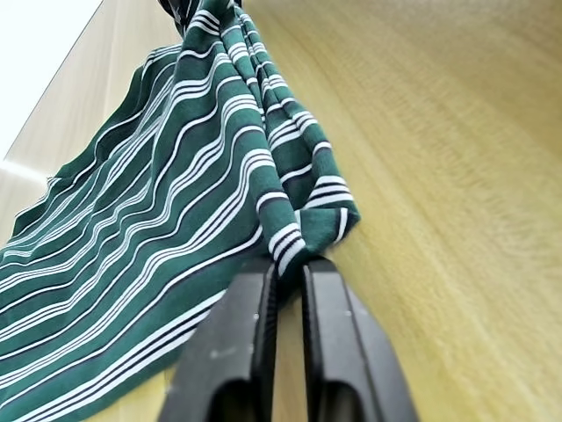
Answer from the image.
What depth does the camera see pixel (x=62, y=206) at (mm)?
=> It's 254 mm away.
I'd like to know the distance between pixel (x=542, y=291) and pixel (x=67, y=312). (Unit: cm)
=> Just about 24.3 cm.
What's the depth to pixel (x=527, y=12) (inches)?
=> That's 3.3 in.
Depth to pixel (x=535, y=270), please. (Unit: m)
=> It's roughly 0.067 m from the lens.
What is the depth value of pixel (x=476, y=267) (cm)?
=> I'd say 7.4 cm.
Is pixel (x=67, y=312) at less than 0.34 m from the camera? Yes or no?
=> Yes
